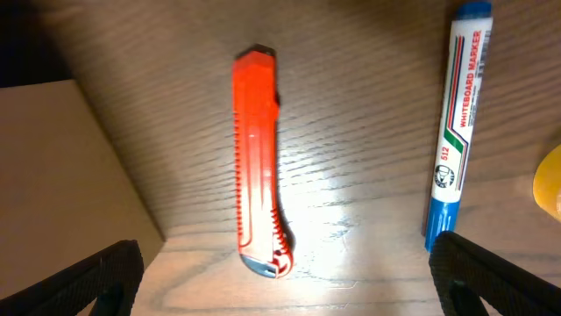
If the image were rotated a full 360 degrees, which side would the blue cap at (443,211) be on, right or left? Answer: right
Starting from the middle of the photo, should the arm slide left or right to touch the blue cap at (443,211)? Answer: right
